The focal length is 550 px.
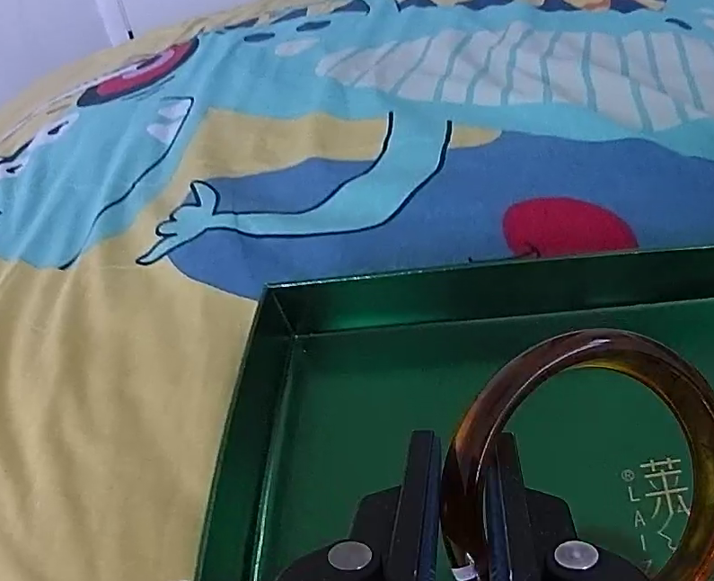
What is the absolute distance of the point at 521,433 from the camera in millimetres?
192

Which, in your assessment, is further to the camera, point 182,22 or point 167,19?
point 167,19

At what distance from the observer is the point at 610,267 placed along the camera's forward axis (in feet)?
0.665

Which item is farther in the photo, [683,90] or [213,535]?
[683,90]

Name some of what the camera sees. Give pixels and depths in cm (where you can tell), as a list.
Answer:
- green tray (360, 308): 23.4 cm
- amber bangle (593, 462)

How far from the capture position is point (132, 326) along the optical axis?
0.287m

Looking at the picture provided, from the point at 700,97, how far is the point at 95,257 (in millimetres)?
427

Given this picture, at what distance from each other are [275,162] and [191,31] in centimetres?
56.6

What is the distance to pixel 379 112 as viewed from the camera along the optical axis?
0.386 metres

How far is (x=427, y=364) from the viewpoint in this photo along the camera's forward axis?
223 millimetres

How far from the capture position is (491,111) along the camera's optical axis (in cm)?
35.0

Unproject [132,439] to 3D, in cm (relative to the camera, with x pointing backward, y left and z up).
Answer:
(-23.5, 10.6, -6.6)

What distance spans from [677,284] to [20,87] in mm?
2180

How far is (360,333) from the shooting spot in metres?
0.241

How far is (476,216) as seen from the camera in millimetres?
275

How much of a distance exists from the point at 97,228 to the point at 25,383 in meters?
0.135

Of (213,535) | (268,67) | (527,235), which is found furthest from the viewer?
(268,67)

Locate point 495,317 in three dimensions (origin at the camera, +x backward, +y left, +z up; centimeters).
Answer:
(-22.8, -5.8, -1.2)
